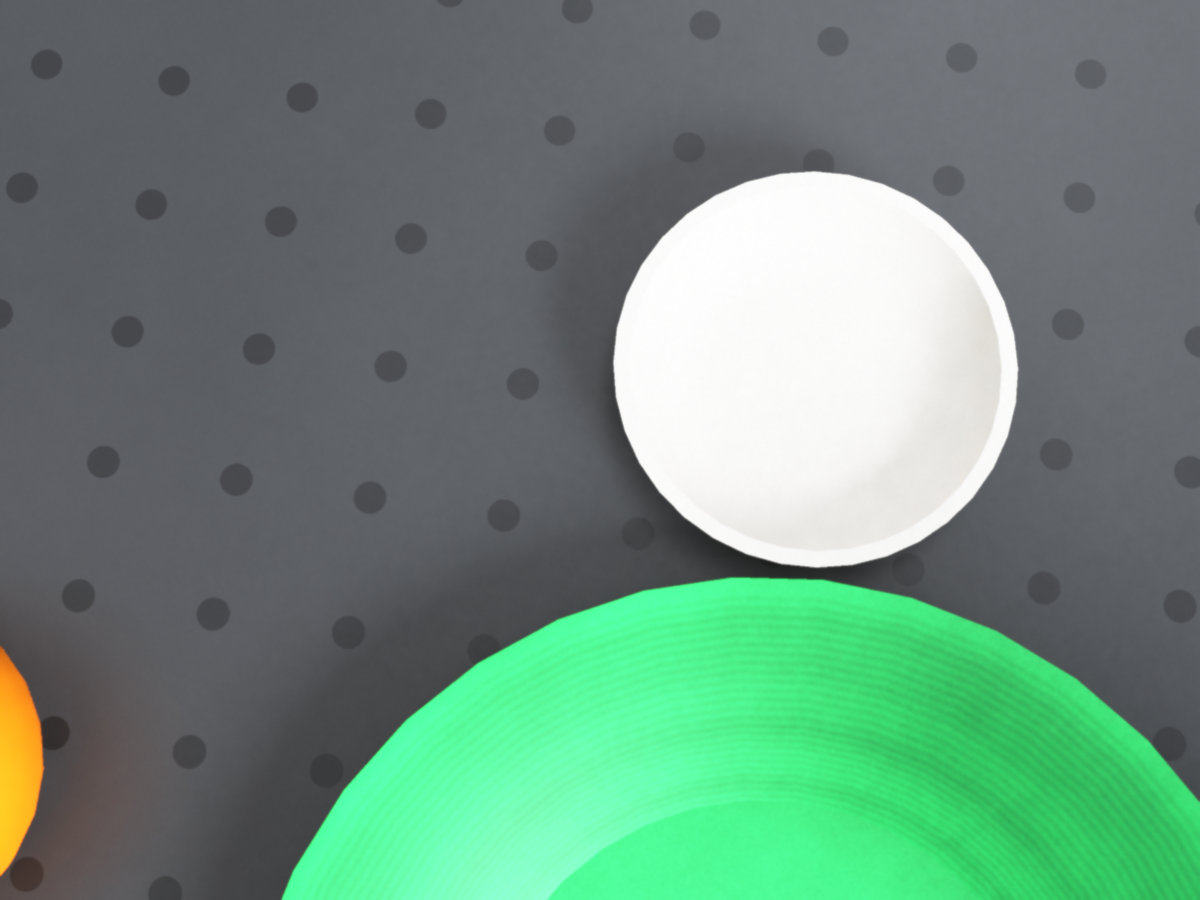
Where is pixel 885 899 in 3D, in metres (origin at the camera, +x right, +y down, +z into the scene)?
(0.055, 0.087, 0.315)

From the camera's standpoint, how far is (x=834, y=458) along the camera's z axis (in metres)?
0.329

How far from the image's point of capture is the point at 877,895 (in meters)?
0.315

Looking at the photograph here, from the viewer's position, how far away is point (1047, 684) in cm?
30.8

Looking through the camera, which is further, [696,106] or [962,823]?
[696,106]

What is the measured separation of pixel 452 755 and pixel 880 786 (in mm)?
83

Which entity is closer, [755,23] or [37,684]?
[37,684]

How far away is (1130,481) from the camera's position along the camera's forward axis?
33.2 centimetres

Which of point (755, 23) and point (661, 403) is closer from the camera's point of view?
point (661, 403)

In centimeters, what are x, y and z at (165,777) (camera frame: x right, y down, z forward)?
(-8.6, 6.5, 32.2)

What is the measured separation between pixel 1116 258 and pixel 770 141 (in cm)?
7.6

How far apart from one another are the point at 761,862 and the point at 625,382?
9.7 cm

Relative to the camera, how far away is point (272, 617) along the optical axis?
1.074ft

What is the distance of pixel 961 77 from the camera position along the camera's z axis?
0.346 meters

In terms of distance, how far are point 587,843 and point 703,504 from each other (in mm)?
69

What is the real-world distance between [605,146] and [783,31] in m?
0.046

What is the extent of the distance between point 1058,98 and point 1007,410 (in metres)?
0.075

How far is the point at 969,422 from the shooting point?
0.323 metres

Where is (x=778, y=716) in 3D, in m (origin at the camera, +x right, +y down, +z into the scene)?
(0.034, 0.051, 0.314)

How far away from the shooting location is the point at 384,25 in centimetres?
34.8

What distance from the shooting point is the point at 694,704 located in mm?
313
